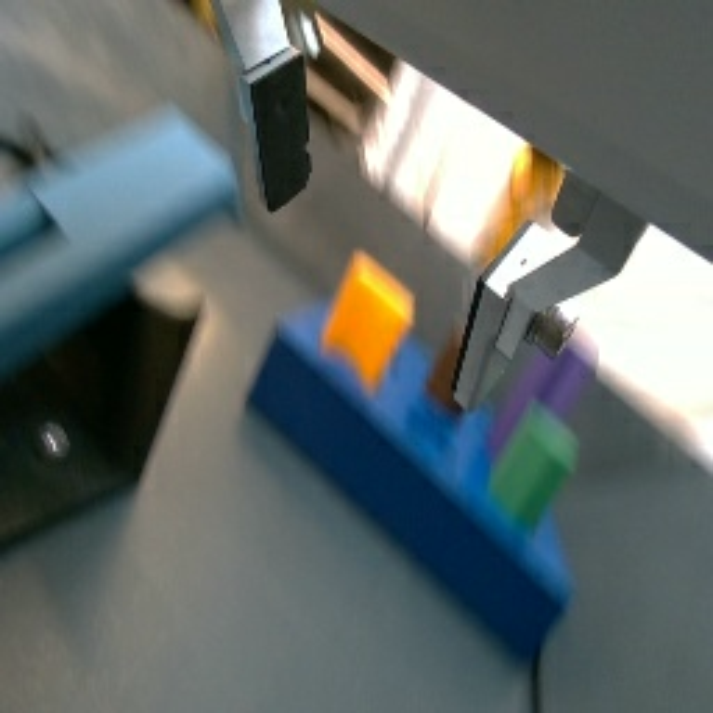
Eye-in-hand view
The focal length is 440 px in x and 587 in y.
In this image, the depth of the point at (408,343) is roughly 48.9 centimetres.
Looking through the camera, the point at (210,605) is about 18.2 centimetres away.
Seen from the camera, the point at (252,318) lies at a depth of 42.1 centimetres.
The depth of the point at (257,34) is 13.0 centimetres.
